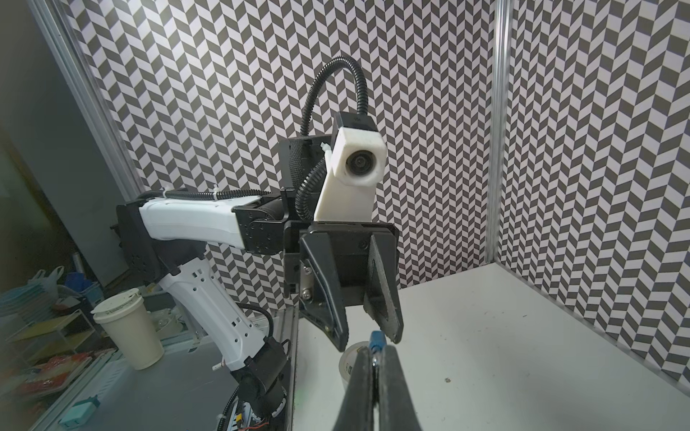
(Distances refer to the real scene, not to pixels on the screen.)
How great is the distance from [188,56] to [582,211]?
959mm

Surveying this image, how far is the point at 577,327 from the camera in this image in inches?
22.69

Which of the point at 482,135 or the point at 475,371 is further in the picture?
the point at 482,135

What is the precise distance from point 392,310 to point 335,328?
3.8 centimetres

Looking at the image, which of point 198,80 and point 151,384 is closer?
point 198,80

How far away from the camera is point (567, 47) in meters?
0.536

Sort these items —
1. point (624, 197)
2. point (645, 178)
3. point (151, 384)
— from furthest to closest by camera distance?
point (151, 384) > point (624, 197) > point (645, 178)

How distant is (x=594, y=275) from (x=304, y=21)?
2.902 ft

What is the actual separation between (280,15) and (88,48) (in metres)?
0.387

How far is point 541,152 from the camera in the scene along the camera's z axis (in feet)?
2.120

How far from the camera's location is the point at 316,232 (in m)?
0.184

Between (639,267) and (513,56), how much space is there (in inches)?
22.85

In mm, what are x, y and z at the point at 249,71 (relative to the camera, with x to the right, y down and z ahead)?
(-286, -350, 566)

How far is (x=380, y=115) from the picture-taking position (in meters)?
0.673

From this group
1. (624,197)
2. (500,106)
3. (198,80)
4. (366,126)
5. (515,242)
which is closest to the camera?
(366,126)

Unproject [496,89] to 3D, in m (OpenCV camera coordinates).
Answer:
(0.377, -0.395, 0.719)

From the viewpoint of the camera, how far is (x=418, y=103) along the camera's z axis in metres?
0.688

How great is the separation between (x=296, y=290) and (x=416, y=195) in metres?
0.631

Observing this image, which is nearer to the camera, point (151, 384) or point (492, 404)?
point (492, 404)

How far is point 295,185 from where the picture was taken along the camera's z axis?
0.836ft

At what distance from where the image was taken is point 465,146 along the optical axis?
0.768 metres

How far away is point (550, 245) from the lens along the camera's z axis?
676 mm

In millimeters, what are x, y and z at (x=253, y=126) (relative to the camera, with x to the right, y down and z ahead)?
(-296, -242, 602)
